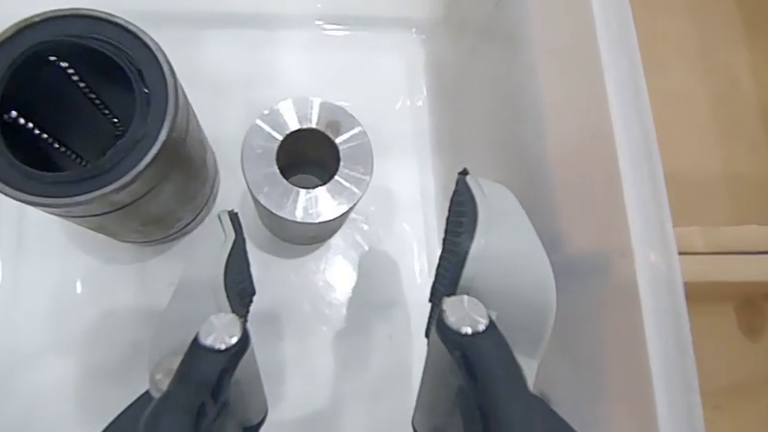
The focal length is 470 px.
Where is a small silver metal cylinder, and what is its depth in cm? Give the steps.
Pixel: (308, 158)
Edges: (250, 129), (355, 204)
Apparent size = √((355 - 250)² + (204 - 129)²) = 129 px
True size ≈ 3.8 cm
Depth = focal length × true size / apparent size = 470 × 3.8 / 129 = 13.8 cm
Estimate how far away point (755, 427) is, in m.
0.186
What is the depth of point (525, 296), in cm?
9.7
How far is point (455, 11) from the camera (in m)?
0.185
